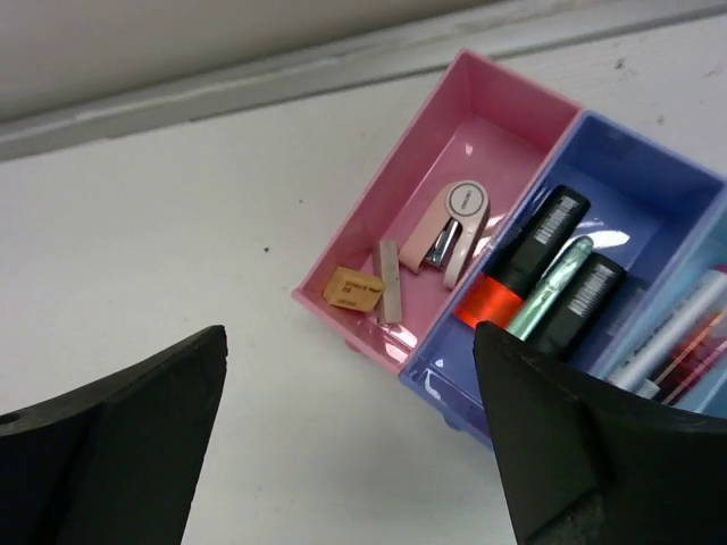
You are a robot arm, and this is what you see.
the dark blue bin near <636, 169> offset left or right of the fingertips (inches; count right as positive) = 5.9
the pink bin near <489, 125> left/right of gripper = right
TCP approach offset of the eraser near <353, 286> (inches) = 3.5
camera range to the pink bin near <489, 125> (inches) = 11.8
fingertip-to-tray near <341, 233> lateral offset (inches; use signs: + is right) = -0.3
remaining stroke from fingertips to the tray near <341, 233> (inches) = 3.8
